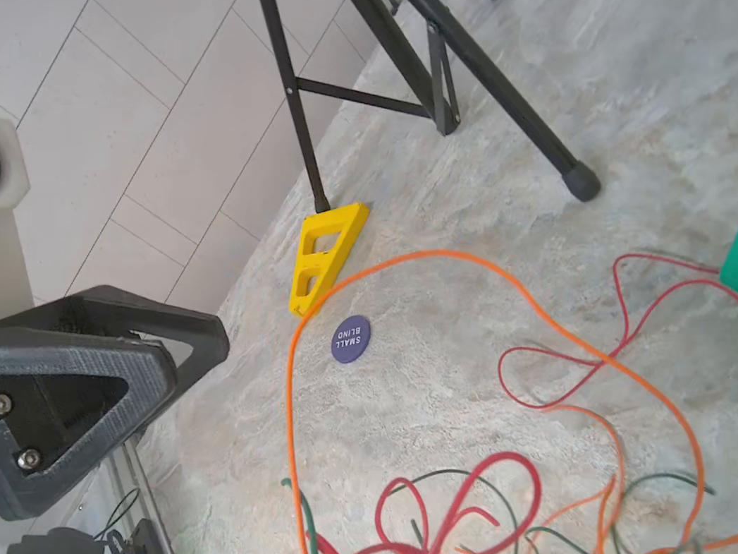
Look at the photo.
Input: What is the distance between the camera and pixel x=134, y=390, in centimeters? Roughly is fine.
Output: around 16 cm
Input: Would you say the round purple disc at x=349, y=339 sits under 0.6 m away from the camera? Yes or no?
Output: yes
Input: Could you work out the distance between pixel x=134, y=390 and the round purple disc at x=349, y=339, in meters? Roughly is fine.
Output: around 0.32 m
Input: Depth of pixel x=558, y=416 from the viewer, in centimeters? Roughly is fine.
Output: around 32 cm
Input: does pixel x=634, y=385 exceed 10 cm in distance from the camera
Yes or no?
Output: yes
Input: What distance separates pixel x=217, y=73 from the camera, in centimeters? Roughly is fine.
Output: around 70 cm
